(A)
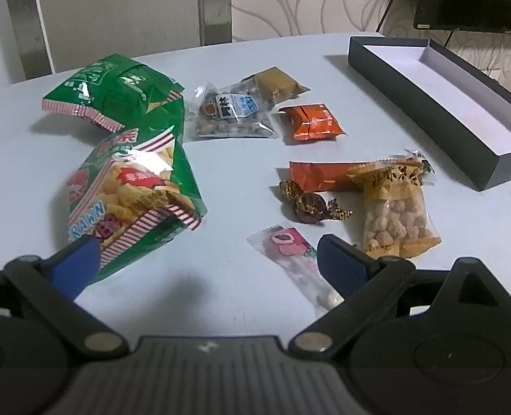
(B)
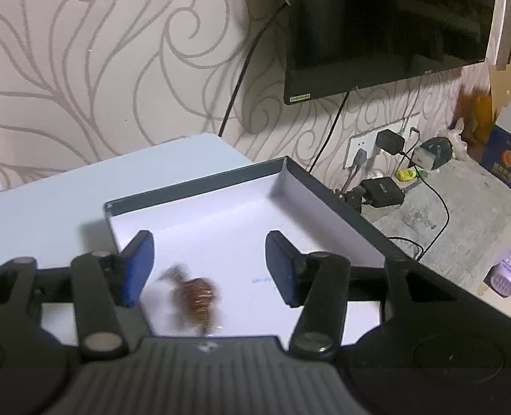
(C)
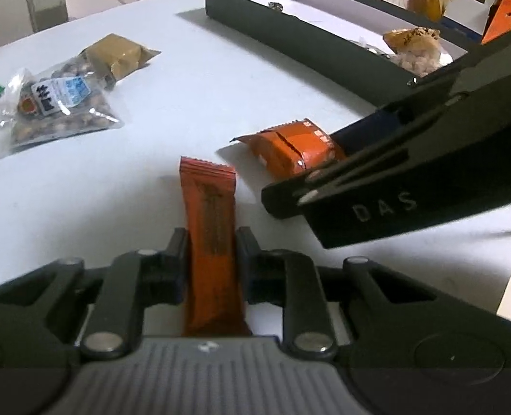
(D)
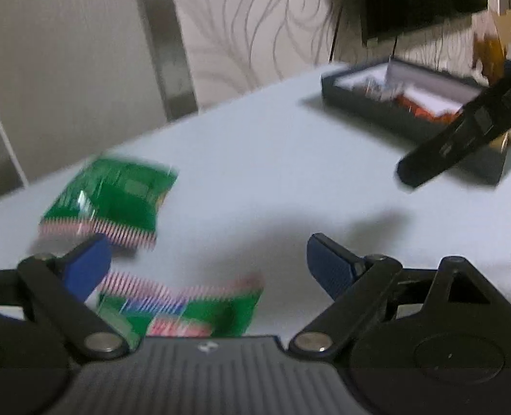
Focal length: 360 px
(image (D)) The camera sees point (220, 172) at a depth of 420 mm.
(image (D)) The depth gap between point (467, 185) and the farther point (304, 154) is 86 mm.
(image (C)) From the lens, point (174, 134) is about 237 mm away.
